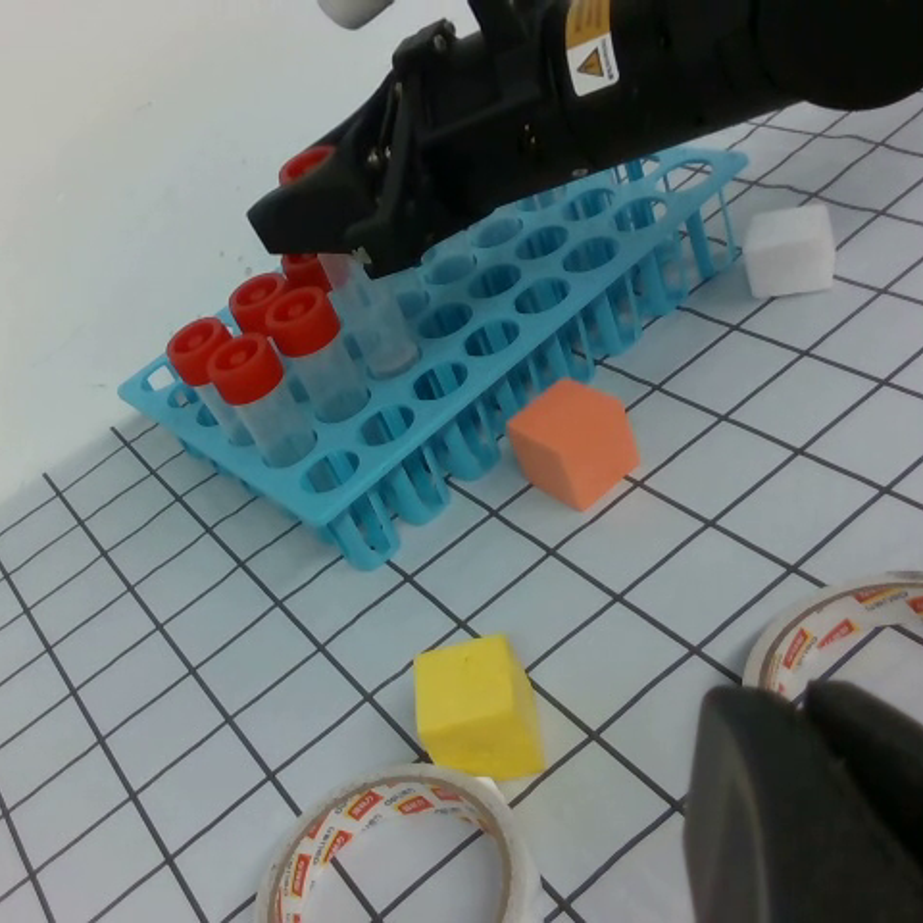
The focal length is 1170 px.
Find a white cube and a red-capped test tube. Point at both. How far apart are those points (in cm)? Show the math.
White cube: at (787, 250), depth ≈ 53.5 cm
Red-capped test tube: at (385, 325), depth ≈ 52.2 cm
Offset across the image ≈ 18.6 cm
Depth offset = 53.5 - 52.2 = 1.3 cm
Total distance = sqrt(offset across the image^2 + depth offset^2) = sqrt(18.6^2 + 1.3^2) = 18.6 cm
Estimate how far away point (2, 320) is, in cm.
65.6
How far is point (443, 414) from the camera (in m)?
0.498
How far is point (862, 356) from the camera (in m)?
0.494
